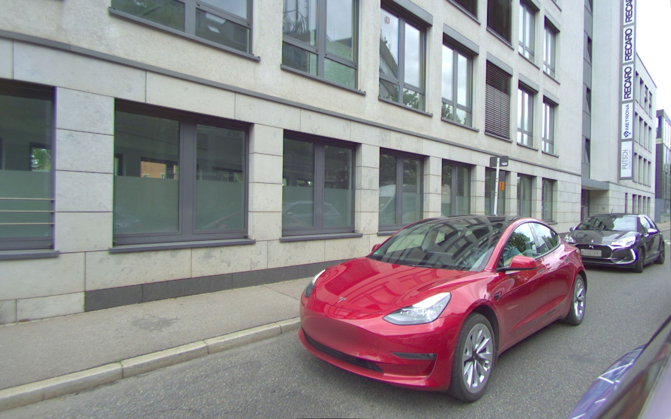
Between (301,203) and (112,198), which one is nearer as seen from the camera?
(112,198)

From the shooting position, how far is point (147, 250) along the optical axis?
4979 mm

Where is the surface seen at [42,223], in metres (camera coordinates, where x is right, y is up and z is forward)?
(-3.69, -0.23, 4.44)

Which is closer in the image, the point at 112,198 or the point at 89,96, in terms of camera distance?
the point at 89,96

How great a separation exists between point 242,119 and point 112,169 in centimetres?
211

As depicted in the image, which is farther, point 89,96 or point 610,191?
point 610,191

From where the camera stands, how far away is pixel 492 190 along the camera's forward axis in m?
12.4

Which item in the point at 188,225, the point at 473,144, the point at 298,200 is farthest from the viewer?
the point at 473,144

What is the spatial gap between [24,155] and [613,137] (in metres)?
30.4

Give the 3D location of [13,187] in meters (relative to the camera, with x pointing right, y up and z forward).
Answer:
(-3.95, 0.21, 4.32)

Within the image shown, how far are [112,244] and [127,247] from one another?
20cm

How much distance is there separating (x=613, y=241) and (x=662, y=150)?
4749 cm

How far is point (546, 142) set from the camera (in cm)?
1610

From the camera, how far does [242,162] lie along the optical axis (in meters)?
6.19

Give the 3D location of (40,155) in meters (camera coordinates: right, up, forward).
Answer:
(-3.69, 0.61, 4.40)

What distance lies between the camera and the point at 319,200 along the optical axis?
286 inches

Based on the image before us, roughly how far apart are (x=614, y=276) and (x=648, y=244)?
2.00m

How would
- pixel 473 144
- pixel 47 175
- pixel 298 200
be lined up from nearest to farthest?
1. pixel 47 175
2. pixel 298 200
3. pixel 473 144

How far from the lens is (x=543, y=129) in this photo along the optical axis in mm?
15028

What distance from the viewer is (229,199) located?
19.7 ft

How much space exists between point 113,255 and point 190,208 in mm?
1277

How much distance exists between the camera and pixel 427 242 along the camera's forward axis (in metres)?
5.14

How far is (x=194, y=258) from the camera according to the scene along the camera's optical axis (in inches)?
213
